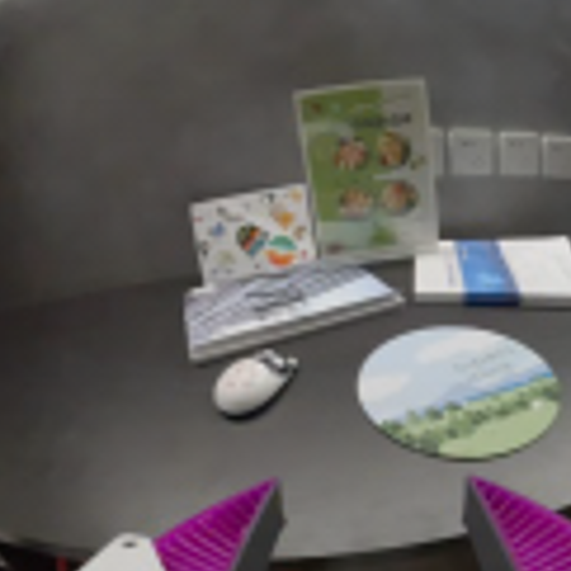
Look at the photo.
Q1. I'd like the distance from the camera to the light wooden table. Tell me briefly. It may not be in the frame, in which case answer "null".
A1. null

Q2. Point to the dark grey table, then give the depth in centimetres. It may not be in the frame, in which case answer "null".
A2. x=120, y=403, 46.3 centimetres

Q3. Point to a small white mouse, then give the depth in centimetres. It may not be in the frame, in which case answer "null".
A3. x=252, y=384, 41.2 centimetres

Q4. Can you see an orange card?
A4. no

